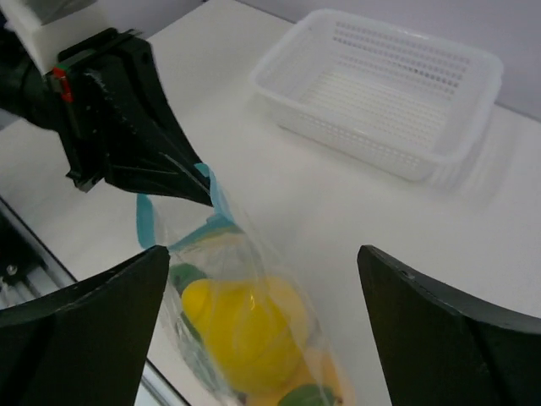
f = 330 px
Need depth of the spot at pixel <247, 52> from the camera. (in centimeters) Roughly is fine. 74 centimeters
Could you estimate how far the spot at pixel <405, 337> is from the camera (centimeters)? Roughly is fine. 10 centimeters
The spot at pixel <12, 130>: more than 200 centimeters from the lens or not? no
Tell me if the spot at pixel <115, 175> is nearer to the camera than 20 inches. yes
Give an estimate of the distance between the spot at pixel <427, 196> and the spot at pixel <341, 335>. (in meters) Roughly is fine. 0.26 meters
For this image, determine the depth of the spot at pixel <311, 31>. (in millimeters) 624 millimeters
